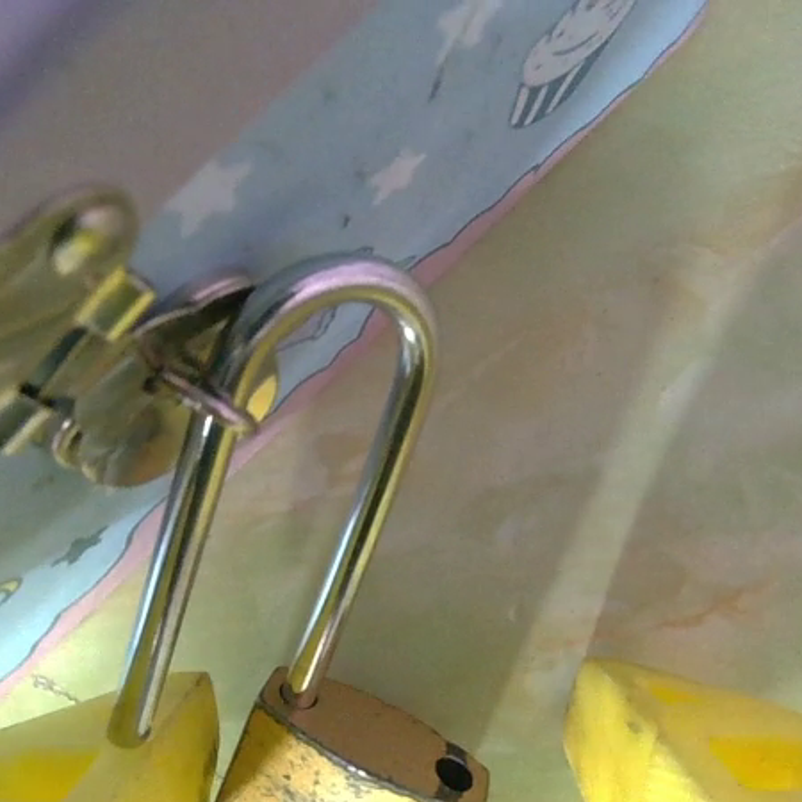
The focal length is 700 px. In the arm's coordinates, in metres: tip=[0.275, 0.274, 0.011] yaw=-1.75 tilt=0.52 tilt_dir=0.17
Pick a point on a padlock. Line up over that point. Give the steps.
Padlock: at (335, 770)
Going straight down, the gripper lands at: (399, 700)
Gap right in the image ~ -0.004 m
Gap up in the image ~ -0.004 m
Image right, in the arm's axes = (cos(yaw), sin(yaw)) = (cos(-1.75), sin(-1.75)) = (-0.178, -0.984)
Image up, in the arm's axes = (-sin(yaw), cos(yaw)) = (0.984, -0.178)
Move = gap right * image right + gap up * image up = -0.004 * (-0.178, -0.984) + (-0.004) * (0.984, -0.178) = (-0.003, 0.005) m
Target = tip + move = (0.275, 0.274) + (-0.003, 0.005) = (0.272, 0.279) m
Distance to move = sqrt((-0.003)**2 + 0.005**2) = 0.006 m
Lined up already (within 0.02 m)? 0.006 < 0.02, so yes
